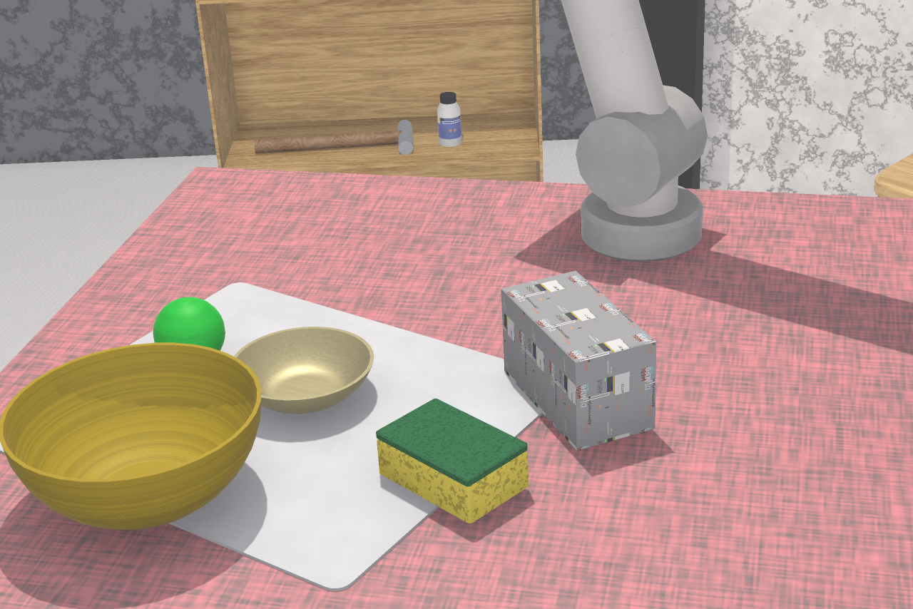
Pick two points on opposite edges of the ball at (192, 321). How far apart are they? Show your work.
Real span ≈ 5.2 cm
Edge pixels: (157, 317), (224, 325)
Apparent span = √((224 - 157)² + (325 - 317)²) = 67 px
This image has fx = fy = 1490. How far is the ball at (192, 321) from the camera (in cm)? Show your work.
Depth = focal length · real span / apparent span = 1490 · 5.2 / 67 = 115.6 cm
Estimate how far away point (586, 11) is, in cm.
126.3
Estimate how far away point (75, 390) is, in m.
1.070
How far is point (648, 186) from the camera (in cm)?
128.6
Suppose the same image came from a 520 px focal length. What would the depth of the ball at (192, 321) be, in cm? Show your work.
Depth = focal length · real span / apparent span = 520 · 5.2 / 67 = 40.4 cm
